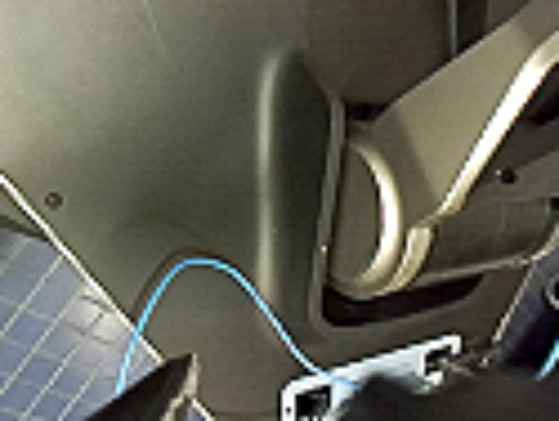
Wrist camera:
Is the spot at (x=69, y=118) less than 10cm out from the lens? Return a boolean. False
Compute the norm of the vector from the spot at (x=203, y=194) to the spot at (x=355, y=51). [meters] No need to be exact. 0.19m.
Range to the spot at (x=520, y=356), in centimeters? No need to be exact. 131cm.
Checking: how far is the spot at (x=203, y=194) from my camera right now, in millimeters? 274mm.
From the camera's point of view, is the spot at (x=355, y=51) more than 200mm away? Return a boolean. True
